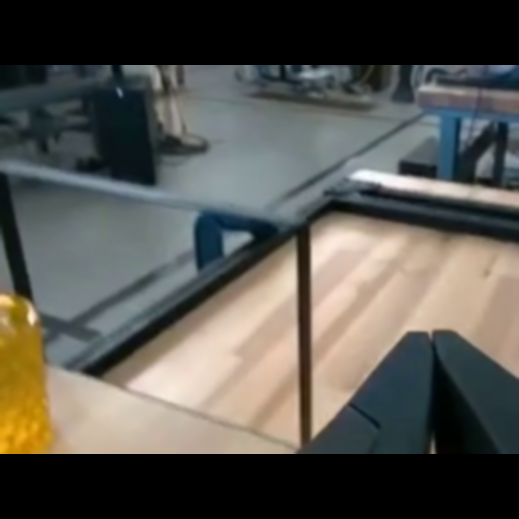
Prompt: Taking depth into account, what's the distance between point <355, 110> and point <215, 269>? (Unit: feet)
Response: 16.2

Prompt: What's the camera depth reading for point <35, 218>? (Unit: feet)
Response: 11.0

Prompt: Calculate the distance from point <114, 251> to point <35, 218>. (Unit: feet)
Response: 2.3

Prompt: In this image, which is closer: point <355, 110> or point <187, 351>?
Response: point <187, 351>

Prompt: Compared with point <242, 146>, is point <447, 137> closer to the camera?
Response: yes

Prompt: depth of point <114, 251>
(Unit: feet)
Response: 9.6

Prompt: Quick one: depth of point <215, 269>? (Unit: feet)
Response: 2.0

